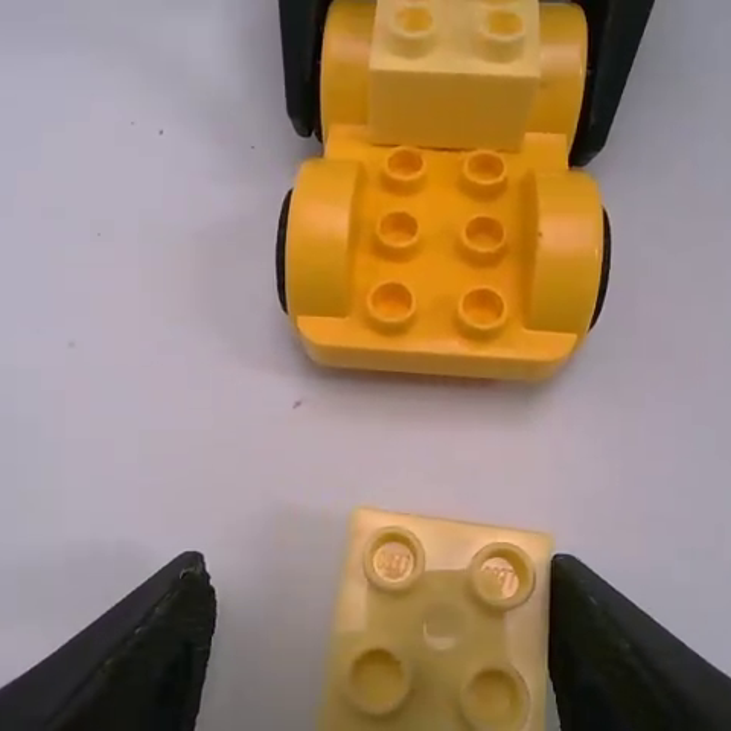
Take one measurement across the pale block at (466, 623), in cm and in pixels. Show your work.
Actual span ≈ 3.2 cm
Endpoints: (334, 619), (549, 626)
Apparent span = sqrt((549 - 334)^2 + (626 - 619)^2) = 215 px
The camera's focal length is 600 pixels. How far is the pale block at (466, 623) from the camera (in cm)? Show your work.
Depth = focal length * actual span / apparent span = 600 * 3.2 / 215 = 8.9 cm
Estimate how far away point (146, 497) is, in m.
0.119
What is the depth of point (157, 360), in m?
0.132
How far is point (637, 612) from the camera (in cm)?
7.2
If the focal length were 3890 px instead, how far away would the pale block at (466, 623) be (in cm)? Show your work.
Depth = focal length * actual span / apparent span = 3890 * 3.2 / 215 = 57.9 cm
